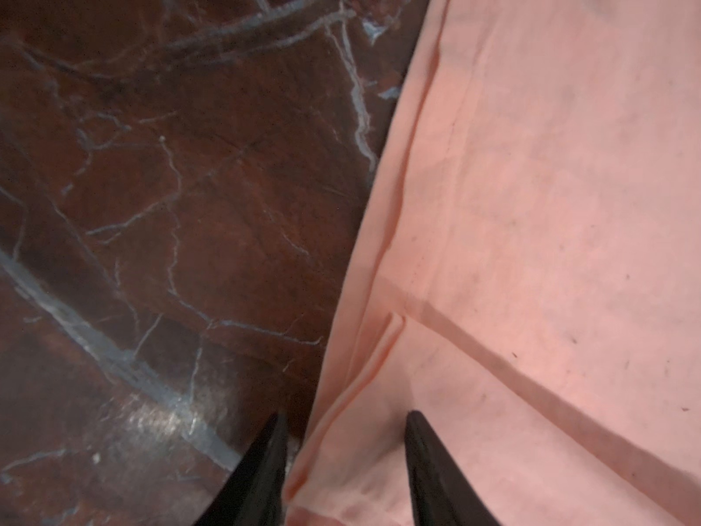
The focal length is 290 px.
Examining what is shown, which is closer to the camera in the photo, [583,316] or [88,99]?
[88,99]

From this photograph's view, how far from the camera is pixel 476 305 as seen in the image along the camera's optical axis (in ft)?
0.356

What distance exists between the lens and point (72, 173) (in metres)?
0.085

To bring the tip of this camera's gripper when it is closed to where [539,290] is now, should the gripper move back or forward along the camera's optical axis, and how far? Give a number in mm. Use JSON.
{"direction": "forward", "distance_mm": 18}

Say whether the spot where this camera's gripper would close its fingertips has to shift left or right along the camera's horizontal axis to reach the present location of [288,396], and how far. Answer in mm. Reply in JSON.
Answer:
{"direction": "left", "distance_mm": 19}

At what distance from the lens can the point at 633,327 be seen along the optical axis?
12.1cm

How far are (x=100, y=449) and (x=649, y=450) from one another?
0.207m

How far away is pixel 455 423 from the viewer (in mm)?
97

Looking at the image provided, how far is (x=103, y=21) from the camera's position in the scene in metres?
0.084

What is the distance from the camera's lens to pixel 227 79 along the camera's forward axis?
9.1 centimetres

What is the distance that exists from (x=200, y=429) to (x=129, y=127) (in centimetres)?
9.0

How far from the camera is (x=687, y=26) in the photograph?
0.120 metres

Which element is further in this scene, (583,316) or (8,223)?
(583,316)

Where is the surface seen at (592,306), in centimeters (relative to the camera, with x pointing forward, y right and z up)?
(11.7, 9.5, -1.6)

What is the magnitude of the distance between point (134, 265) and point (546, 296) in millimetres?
143

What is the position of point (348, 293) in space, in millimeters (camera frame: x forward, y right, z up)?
(101, -1, -10)

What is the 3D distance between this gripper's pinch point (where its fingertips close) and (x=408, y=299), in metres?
0.046

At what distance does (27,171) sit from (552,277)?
0.174 meters

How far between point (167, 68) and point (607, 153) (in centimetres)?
15.8

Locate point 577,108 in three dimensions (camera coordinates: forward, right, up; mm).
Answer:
(112, 86, 54)

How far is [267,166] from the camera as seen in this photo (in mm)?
95

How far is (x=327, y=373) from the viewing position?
0.330 ft

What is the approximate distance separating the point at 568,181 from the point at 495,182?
3.0 cm

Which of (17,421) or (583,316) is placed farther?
(583,316)

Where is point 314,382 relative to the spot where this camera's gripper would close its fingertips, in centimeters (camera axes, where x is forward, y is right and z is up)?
(0.7, -1.0, 1.2)
